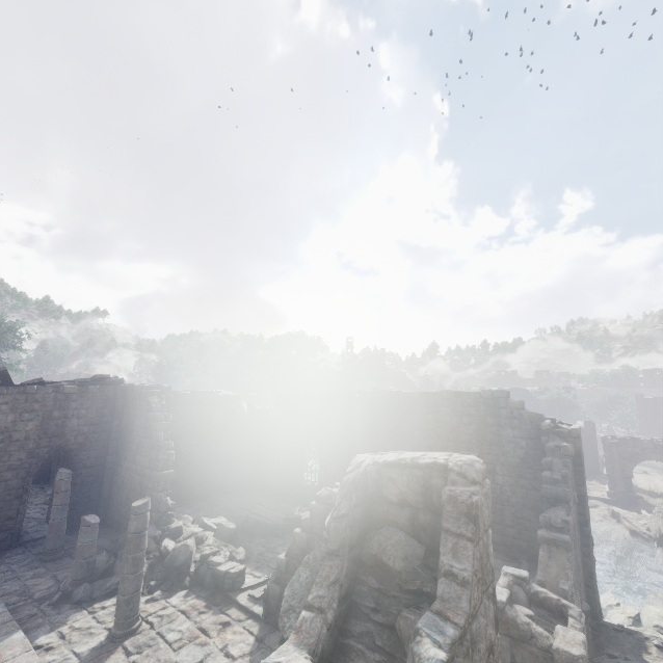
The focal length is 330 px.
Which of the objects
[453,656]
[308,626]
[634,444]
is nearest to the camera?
[453,656]

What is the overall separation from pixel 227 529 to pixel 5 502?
9.77 m

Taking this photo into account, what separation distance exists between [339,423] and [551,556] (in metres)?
12.5

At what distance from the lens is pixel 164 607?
10.2m

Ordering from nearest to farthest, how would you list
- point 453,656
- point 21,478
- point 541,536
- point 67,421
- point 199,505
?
point 453,656
point 541,536
point 21,478
point 67,421
point 199,505

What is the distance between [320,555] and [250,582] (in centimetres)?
1092

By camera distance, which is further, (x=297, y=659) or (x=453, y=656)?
(x=297, y=659)

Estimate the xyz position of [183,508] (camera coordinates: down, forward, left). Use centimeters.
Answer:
(1039, 1918, 857)

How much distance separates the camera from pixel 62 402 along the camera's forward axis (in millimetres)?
16398

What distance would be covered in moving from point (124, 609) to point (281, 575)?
4302 mm

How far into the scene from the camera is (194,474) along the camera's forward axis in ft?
69.8

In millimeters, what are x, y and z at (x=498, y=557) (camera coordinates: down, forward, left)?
(9639, 13972, -7043)

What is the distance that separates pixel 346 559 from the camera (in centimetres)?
279

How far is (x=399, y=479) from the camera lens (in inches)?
116

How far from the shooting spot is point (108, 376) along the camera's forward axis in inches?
695

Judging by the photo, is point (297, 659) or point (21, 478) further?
point (21, 478)

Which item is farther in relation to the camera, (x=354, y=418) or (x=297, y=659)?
(x=354, y=418)

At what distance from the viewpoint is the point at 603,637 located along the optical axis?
1184 cm

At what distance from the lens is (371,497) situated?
309 centimetres

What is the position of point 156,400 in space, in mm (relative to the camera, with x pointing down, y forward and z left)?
(3500, 16274, 8580)

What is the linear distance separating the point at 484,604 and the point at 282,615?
1.59 meters

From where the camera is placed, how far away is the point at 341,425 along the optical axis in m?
20.6

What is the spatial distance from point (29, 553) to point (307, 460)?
37.4 metres
